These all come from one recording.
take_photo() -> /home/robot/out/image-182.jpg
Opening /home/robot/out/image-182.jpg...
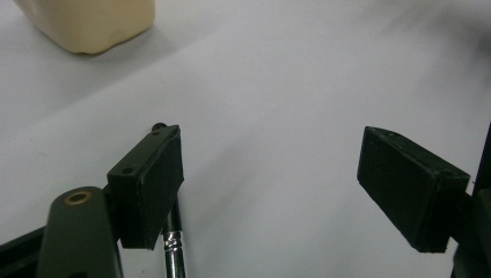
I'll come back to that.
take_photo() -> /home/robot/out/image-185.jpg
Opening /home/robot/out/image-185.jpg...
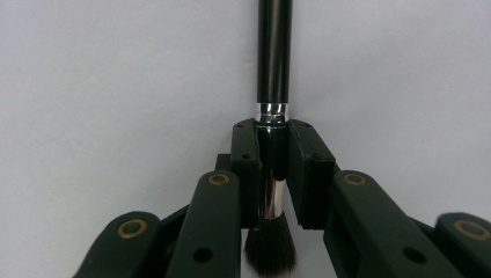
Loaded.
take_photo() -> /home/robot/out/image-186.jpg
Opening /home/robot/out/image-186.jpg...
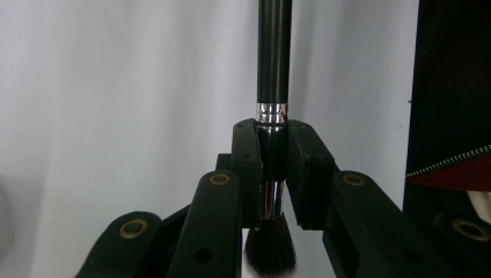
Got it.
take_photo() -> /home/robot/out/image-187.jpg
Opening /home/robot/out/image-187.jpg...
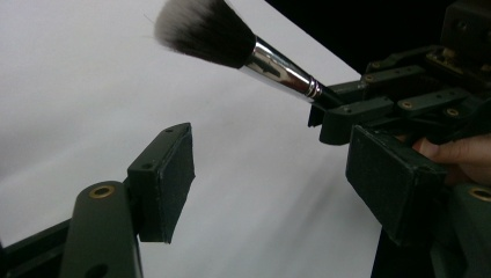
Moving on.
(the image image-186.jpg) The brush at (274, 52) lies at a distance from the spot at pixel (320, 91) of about 4.7 inches.
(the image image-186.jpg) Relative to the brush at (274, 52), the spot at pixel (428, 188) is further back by 5.0 inches.
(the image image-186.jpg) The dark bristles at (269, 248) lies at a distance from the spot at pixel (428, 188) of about 7.2 inches.
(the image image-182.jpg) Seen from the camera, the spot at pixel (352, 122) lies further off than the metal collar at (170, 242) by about 3.3 inches.
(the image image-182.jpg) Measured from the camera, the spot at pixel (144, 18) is 8.3 inches away.
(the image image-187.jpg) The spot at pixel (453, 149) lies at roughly 6.1 inches from the camera.
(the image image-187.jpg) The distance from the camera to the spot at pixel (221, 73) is 12.7 inches.
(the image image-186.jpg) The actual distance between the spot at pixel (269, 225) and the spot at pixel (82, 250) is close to 6.7 inches.
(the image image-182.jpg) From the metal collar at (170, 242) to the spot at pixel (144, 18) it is 7.1 inches.
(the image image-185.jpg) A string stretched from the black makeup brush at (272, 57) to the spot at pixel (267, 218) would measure 2.2 inches.
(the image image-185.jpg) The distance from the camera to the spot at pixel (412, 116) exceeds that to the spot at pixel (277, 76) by 1.0 inches.
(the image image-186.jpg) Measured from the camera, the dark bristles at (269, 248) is 3.6 inches away.
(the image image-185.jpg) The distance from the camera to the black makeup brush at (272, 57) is 3.2 inches.
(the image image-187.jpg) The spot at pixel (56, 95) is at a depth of 8.5 inches.
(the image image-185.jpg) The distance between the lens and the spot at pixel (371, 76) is 4.1 inches.
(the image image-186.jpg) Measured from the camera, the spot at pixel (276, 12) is 3.1 inches away.
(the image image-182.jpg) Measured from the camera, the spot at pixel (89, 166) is 6.3 inches away.
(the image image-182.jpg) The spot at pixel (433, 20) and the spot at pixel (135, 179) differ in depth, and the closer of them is the spot at pixel (135, 179).
